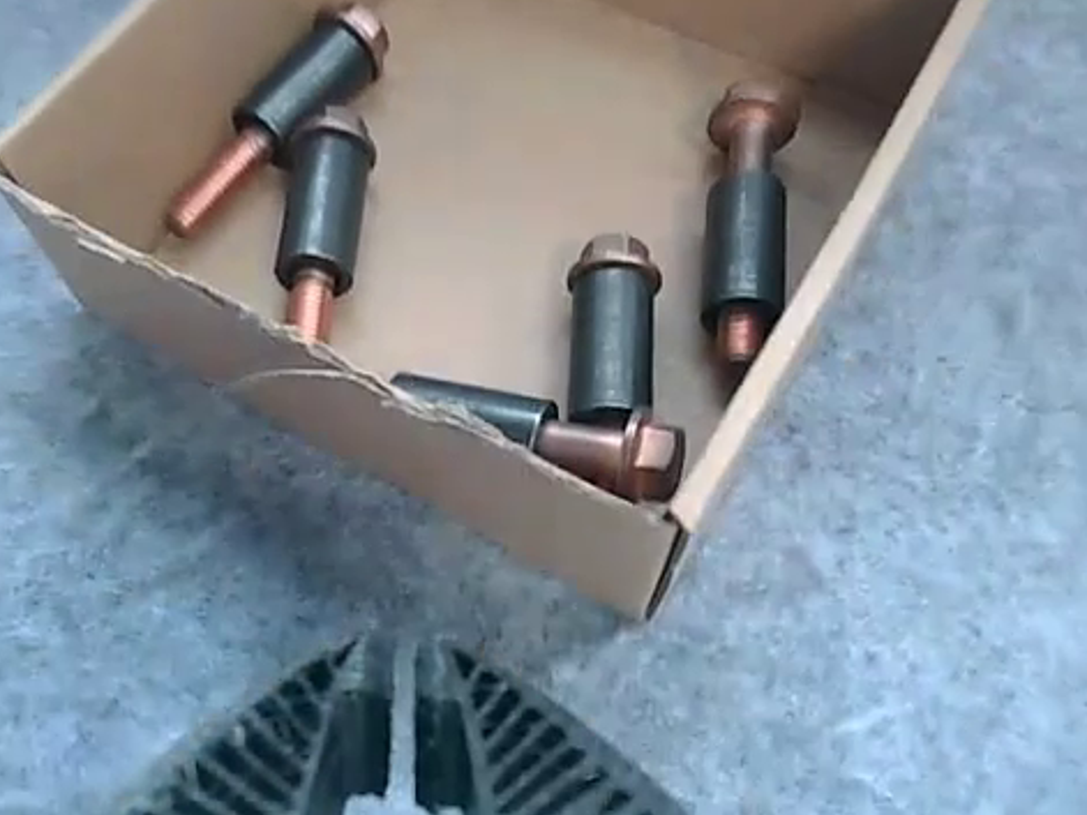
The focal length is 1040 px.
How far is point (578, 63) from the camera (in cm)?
27.4
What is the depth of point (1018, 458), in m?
0.222
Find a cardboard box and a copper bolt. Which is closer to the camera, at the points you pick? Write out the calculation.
Cardboard box: at (568, 38), depth ≈ 27.8 cm
Copper bolt: at (250, 148), depth ≈ 25.2 cm
Compare the depths: 25.2 < 27.8
Answer: copper bolt
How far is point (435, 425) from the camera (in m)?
0.180
